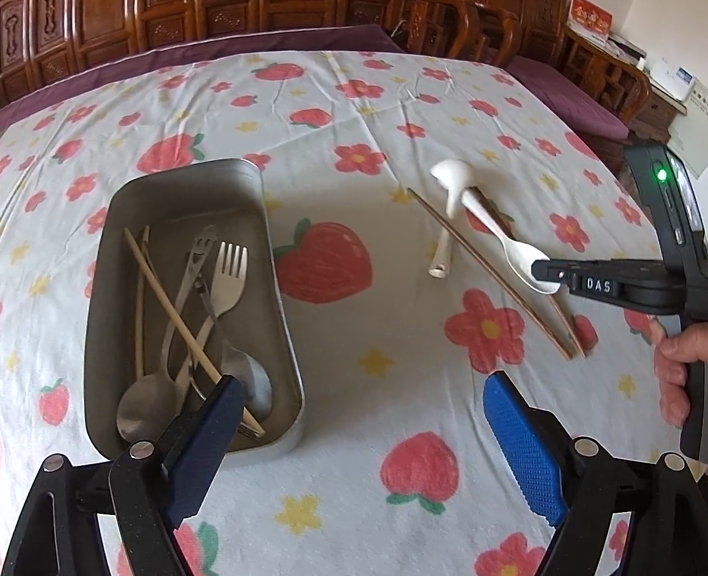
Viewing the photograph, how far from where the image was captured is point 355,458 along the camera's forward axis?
18.9cm

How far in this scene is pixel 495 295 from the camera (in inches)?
10.43

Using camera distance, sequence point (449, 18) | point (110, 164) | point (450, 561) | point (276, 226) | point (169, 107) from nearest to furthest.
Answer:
point (450, 561) → point (276, 226) → point (110, 164) → point (169, 107) → point (449, 18)

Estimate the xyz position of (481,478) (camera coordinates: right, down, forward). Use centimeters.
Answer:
(8.0, 12.1, 18.6)

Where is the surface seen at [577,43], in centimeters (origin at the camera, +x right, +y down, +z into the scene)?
(93.3, -103.2, 96.1)

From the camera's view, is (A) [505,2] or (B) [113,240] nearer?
(B) [113,240]

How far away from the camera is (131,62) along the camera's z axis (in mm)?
747

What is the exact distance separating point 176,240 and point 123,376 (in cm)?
12.1

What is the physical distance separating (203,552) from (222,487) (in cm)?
4.6

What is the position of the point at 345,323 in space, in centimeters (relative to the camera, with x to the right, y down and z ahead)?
(-0.6, 2.5, 23.8)

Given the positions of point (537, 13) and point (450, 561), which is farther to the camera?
point (537, 13)

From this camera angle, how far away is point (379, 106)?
415 millimetres

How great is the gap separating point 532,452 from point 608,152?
1.294m

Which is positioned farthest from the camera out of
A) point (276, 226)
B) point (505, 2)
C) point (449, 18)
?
point (505, 2)

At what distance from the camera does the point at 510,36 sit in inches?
23.74

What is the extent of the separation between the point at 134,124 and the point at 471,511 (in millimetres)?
541

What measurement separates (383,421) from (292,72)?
19.78 inches

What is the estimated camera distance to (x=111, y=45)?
0.757 meters

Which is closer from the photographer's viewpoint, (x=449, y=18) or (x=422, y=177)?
(x=422, y=177)

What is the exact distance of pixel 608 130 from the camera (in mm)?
814

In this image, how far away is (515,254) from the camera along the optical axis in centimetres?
29.1

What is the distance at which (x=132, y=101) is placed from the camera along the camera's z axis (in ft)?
1.291

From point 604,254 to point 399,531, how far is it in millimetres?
344
